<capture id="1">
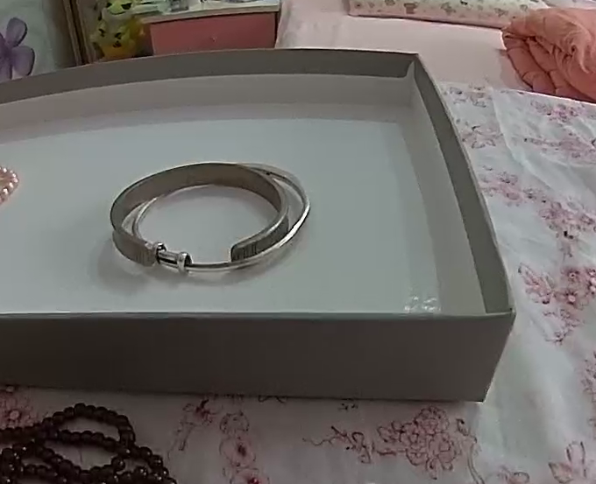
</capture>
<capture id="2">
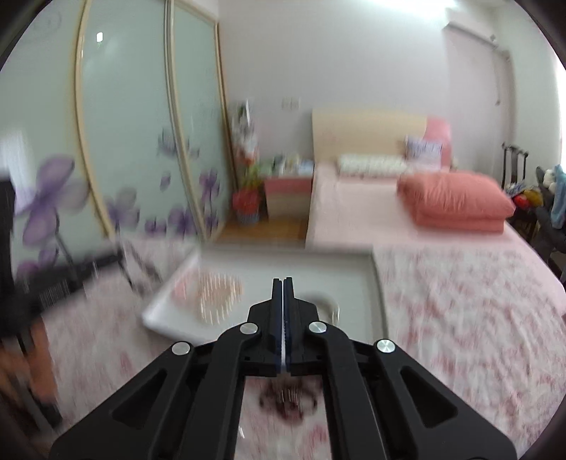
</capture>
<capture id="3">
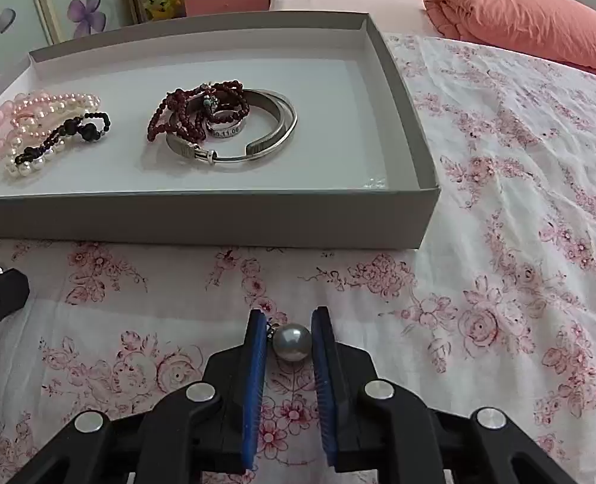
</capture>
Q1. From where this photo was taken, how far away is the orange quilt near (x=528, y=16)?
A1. 76.3 centimeters

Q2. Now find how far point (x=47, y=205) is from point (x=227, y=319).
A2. 9.2 centimeters

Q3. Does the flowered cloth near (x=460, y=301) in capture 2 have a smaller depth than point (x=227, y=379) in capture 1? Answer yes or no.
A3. no

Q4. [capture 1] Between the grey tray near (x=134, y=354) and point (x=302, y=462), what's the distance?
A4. 5.3 centimeters

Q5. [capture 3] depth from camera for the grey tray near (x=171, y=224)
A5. 13.9 centimeters

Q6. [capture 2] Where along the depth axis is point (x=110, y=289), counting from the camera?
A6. 34.4 centimeters

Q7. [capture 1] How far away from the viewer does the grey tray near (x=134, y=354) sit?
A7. 13.5 centimeters

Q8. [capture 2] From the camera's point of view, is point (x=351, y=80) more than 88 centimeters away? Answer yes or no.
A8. yes

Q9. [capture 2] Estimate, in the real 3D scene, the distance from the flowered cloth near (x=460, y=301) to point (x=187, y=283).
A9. 46.5 centimeters

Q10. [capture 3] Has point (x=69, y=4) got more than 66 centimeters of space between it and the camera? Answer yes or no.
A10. yes

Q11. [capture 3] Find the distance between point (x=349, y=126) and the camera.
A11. 20.5 centimeters

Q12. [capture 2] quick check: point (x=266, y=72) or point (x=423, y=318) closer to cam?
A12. point (x=423, y=318)

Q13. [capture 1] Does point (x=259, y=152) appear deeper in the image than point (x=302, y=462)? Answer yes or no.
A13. yes

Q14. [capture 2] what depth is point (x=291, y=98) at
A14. 191.1 centimeters

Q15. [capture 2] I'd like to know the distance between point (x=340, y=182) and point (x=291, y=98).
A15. 103.3 centimeters

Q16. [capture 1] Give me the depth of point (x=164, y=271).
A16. 19.3 centimeters

